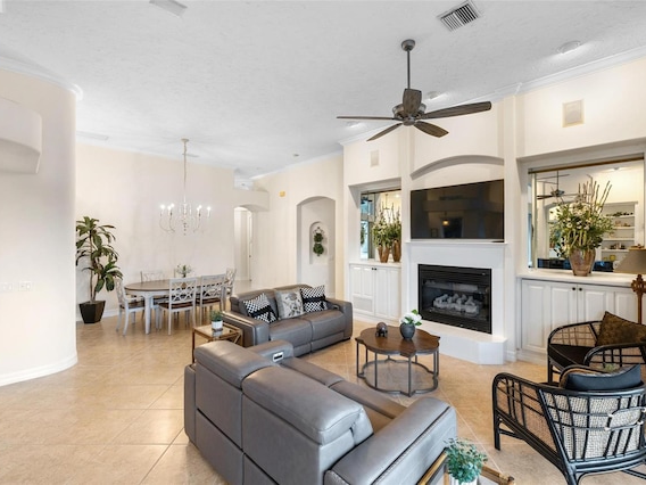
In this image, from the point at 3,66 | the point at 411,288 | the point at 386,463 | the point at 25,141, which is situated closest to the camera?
the point at 386,463

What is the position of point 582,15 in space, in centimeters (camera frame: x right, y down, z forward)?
(228, -199, 281)

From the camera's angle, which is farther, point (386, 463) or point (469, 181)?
point (469, 181)

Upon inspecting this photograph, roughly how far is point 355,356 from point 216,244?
5213 mm

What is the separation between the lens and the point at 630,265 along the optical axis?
3082 mm

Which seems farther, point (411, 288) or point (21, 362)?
point (411, 288)

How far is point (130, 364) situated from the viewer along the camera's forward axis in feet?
14.0

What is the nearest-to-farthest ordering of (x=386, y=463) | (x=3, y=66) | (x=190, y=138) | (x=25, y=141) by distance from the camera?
(x=386, y=463), (x=25, y=141), (x=3, y=66), (x=190, y=138)

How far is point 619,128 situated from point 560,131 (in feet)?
1.79

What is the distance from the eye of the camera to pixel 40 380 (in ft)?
12.6

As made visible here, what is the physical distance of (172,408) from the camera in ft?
10.5

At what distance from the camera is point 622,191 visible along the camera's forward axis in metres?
3.79

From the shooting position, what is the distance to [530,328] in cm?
417

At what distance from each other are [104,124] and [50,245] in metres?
2.56

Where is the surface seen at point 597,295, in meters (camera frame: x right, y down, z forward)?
(3.13, 0.60, 3.64)

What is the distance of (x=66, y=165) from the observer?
4.23 m

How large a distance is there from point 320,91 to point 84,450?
4.38 metres

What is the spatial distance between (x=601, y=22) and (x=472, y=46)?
1.08 metres

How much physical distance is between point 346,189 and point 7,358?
216 inches

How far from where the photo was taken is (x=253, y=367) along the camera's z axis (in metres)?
2.00

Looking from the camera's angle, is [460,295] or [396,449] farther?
[460,295]

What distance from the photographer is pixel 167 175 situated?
763 centimetres

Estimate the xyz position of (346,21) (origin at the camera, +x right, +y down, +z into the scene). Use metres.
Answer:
(0.21, -1.97, 2.91)
